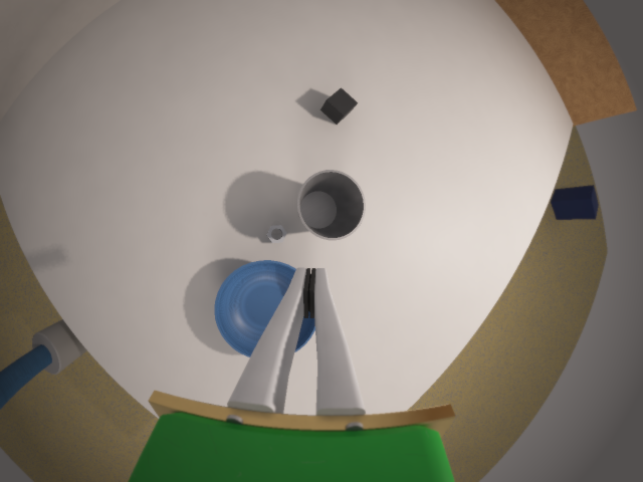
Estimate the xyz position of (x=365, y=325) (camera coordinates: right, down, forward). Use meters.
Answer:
(0.076, 0.148, 0.427)

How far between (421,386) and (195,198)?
1.868 feet

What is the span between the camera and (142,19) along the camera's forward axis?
29.3cm

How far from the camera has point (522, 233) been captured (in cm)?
54.5

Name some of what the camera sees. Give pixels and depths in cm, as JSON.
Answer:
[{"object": "cube", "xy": [339, 105], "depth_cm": 36.4}, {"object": "bowl", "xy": [254, 304], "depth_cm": 37.5}, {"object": "nut", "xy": [282, 232], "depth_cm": 37.4}, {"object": "cup", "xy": [331, 205], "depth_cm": 40.1}]

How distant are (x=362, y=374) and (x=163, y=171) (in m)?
0.487

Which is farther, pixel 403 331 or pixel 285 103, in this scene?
pixel 403 331

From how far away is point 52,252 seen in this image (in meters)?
0.278

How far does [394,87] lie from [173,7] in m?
0.500

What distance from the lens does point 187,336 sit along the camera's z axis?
35.1 cm

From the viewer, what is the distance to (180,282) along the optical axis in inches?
13.71

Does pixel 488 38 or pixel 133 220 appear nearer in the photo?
pixel 133 220

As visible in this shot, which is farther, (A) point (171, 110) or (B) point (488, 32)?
(B) point (488, 32)

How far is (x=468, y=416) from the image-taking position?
177.2 centimetres

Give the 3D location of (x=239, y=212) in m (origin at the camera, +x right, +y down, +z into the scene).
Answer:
(-0.122, -0.043, 0.370)

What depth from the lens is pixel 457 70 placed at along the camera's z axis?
0.480 metres

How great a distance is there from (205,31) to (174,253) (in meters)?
0.412

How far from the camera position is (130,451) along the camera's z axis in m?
1.033
